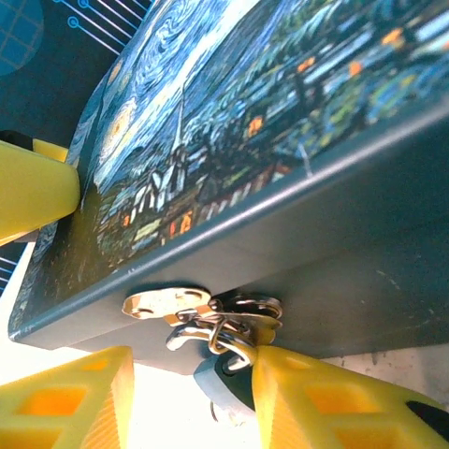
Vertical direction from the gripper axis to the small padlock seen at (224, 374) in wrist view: Down.
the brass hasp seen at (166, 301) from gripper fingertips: 3 cm.
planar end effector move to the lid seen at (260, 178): Right: 1 cm, up: 6 cm.
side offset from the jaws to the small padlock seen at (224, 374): Right: 1 cm.
